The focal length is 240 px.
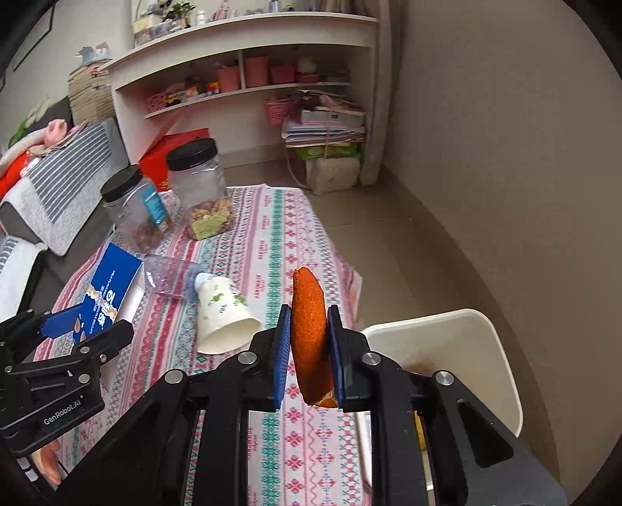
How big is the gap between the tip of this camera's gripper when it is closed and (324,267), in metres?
0.240

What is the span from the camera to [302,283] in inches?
4.68

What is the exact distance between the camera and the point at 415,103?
683 mm

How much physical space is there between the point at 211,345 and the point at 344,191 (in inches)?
34.66

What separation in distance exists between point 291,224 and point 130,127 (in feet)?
2.875

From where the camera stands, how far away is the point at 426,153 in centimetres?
71.1

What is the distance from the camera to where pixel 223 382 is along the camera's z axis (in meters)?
0.062

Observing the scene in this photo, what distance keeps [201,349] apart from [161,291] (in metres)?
0.114

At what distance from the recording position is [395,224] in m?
0.848

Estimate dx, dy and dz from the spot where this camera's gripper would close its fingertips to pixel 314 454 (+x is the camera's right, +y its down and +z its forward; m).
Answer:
(0.002, 0.169, 0.053)

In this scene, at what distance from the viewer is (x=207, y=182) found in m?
0.355

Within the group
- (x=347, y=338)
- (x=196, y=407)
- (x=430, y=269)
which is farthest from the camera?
(x=430, y=269)

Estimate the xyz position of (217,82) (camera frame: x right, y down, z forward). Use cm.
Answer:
(-42.6, -77.6, 81.5)

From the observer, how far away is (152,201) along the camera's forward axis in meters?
0.367

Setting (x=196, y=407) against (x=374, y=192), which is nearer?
(x=196, y=407)

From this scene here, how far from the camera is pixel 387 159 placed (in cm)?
98.5

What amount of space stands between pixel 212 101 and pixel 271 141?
1.316 ft

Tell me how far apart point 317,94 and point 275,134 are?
17.64 inches

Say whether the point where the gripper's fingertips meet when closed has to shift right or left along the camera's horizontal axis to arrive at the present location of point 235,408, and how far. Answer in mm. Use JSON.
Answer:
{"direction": "left", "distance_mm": 22}

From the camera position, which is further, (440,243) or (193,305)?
(440,243)

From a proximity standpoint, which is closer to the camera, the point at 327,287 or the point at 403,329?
the point at 403,329

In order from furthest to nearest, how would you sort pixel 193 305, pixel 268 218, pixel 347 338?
pixel 268 218, pixel 193 305, pixel 347 338

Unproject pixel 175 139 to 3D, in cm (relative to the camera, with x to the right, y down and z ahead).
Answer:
(-64.9, -54.9, 91.4)

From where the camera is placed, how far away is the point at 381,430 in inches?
1.79

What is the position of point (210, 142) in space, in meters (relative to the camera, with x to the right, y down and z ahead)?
(-0.168, -0.186, 0.343)

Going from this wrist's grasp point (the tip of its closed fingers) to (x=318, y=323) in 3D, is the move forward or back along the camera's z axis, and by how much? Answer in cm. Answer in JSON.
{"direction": "back", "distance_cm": 2.5}

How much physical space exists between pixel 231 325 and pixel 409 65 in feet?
3.214
